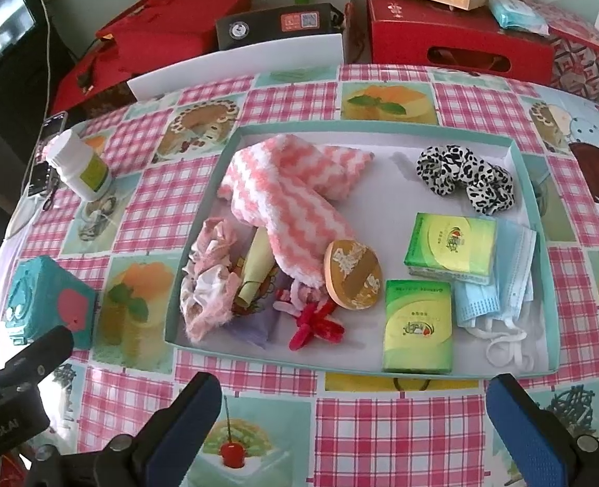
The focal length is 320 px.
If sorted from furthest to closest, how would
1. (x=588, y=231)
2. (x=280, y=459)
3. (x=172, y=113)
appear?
1. (x=172, y=113)
2. (x=588, y=231)
3. (x=280, y=459)

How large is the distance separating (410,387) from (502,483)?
0.345 feet

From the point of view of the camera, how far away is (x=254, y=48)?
1.447 feet

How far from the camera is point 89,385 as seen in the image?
9.86 inches

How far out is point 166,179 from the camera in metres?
0.362

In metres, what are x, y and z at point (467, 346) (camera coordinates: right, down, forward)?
(0.120, 0.073, 0.198)

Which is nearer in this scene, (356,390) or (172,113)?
(356,390)

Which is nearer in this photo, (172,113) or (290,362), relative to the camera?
(290,362)

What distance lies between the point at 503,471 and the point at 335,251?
0.665ft

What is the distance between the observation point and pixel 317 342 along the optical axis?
225mm

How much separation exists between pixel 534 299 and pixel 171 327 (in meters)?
0.286

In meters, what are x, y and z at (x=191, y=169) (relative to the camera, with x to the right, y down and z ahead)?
(-0.129, -0.088, 0.357)

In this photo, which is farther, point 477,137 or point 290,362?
point 477,137

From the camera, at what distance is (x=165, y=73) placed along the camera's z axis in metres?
0.486

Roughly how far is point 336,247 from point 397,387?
0.353ft

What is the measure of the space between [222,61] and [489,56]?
17.44 inches

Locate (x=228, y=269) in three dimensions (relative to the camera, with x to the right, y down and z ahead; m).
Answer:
(-0.056, 0.019, 0.246)

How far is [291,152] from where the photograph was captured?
232 mm

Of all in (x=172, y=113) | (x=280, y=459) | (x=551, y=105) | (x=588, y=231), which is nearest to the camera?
(x=280, y=459)

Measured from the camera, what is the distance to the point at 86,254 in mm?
336

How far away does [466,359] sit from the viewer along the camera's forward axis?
194 millimetres

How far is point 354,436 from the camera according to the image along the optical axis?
18.8 centimetres

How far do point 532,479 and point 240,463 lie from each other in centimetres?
20.1
